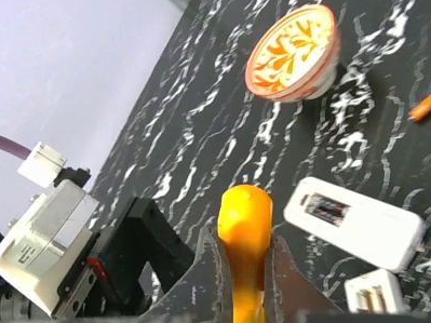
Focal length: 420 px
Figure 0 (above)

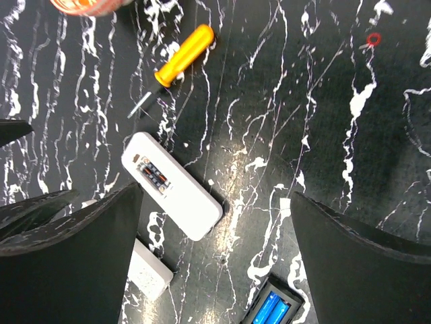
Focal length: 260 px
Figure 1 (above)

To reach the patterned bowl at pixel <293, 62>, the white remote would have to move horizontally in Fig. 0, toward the left.
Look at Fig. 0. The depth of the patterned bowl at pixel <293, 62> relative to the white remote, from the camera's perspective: farther.
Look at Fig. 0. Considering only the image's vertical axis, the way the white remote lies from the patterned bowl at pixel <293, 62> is down.
